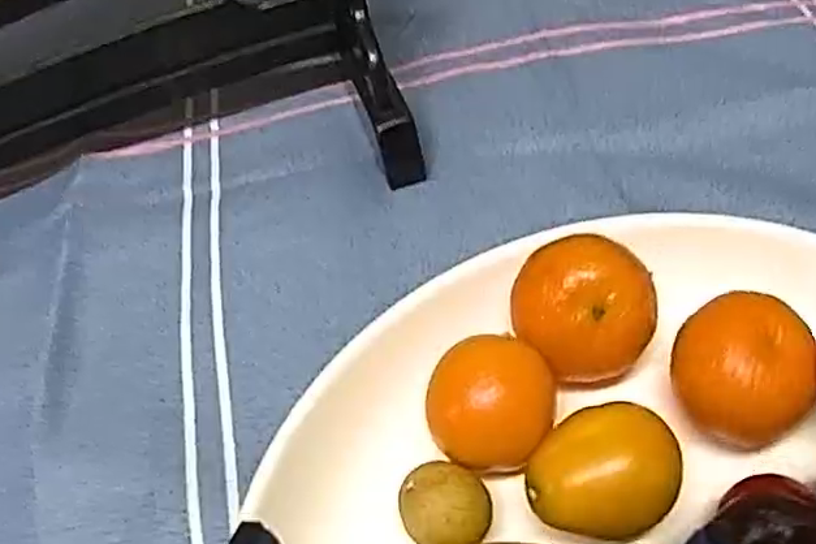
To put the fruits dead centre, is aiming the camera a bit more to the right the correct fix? yes
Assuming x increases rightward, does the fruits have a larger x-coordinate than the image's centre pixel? yes
